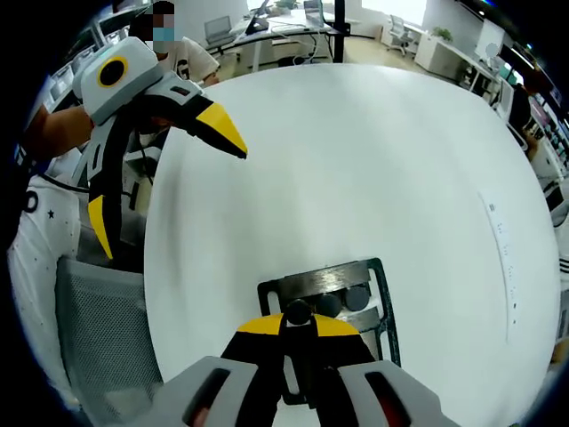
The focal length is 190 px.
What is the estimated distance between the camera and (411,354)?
0.15 meters

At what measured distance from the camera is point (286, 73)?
356mm

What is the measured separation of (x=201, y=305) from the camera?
0.627ft

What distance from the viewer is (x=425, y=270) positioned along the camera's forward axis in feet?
0.60

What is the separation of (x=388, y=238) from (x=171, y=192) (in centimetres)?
32.0

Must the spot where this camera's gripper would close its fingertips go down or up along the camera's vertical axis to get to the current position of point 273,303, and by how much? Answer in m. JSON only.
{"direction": "down", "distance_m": 0.022}

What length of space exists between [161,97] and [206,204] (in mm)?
158

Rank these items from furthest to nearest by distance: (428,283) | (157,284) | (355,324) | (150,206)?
(150,206) → (157,284) → (428,283) → (355,324)

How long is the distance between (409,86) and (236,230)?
54.3cm

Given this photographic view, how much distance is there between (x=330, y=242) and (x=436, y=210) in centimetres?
16.4

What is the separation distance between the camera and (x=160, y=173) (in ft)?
0.89

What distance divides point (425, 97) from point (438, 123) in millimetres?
116

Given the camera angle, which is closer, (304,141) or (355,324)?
(355,324)

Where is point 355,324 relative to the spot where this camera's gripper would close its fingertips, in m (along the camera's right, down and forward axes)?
(0.048, 0.023, 0.012)

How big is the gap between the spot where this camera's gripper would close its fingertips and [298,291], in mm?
23

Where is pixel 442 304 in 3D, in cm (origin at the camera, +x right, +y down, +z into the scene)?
(18.7, 10.1, 16.6)

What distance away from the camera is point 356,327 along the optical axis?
13.7cm

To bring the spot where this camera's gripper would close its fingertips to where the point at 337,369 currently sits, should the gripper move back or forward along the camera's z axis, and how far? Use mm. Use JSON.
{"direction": "back", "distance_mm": 76}

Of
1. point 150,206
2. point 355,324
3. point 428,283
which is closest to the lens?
point 355,324

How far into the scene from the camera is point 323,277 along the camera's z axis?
0.15 metres

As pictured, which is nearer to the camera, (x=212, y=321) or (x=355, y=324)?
(x=355, y=324)

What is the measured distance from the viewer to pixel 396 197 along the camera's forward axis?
0.723ft

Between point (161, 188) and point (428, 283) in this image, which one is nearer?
point (428, 283)

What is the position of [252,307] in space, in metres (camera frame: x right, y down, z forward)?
(-0.045, 0.090, 0.188)

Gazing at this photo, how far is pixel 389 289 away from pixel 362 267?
6.7 cm

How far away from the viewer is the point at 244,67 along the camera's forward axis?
5.756ft

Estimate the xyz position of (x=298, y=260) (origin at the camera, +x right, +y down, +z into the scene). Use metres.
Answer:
(0.005, 0.039, 0.203)
